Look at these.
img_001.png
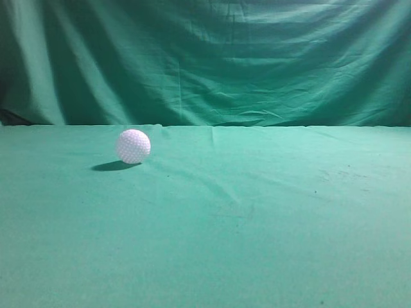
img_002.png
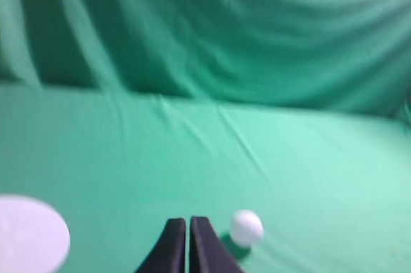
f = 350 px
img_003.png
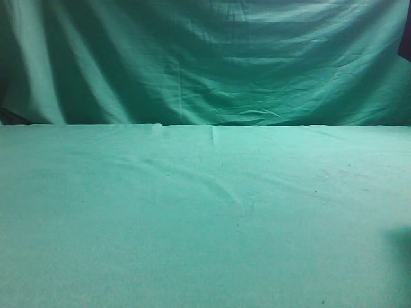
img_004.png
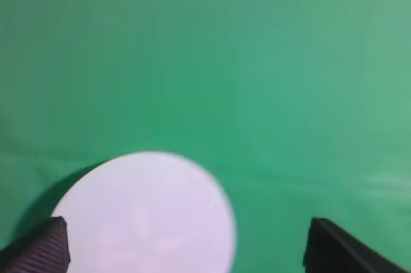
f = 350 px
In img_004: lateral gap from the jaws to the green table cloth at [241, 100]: right: 1.4 inches
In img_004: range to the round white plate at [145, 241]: 8.7 inches
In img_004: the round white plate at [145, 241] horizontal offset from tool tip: left: 1.1 inches
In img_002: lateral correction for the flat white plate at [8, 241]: left
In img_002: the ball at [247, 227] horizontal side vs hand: right
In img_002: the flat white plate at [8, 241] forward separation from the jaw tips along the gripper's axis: 7.5 inches
